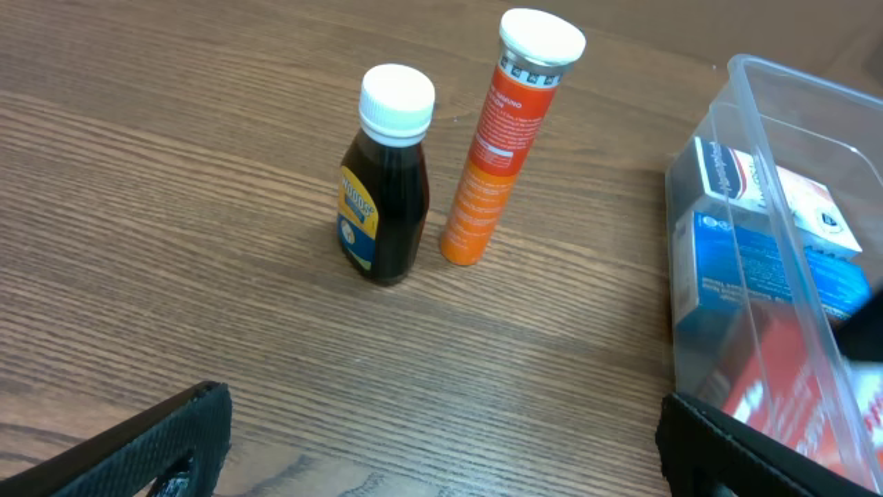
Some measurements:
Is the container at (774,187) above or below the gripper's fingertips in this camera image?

above

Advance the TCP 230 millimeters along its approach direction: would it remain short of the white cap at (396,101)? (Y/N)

N

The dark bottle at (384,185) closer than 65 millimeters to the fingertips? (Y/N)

N

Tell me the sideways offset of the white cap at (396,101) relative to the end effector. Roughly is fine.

17 millimeters left

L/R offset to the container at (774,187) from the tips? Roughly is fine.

165 millimeters right

